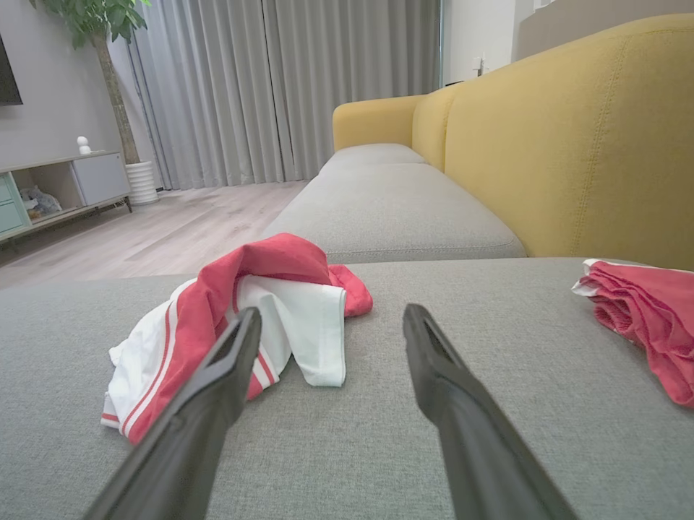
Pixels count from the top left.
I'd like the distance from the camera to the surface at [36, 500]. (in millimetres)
189 mm
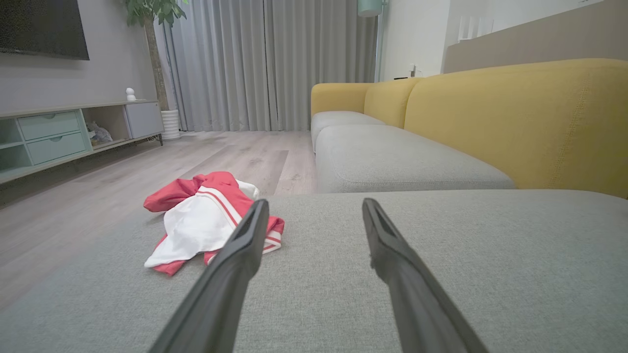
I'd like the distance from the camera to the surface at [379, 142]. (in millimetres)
1005 mm
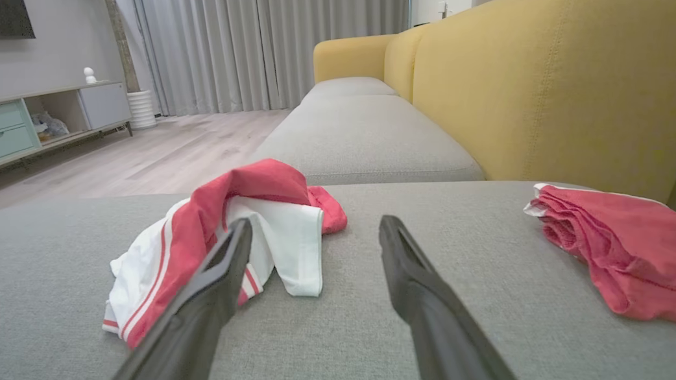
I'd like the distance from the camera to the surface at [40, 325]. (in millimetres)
239 mm
